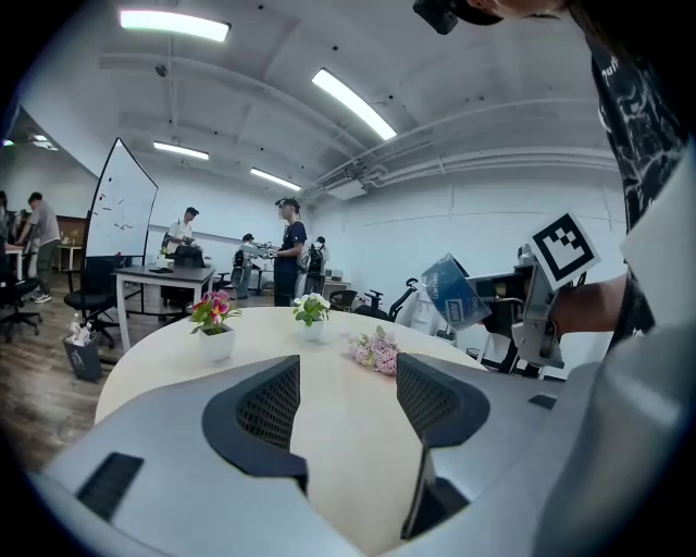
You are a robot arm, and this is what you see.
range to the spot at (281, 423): 3 inches
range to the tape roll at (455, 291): 6 inches
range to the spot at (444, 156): 79 inches
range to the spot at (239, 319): 22 inches
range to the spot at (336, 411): 9 inches
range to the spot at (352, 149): 114 inches
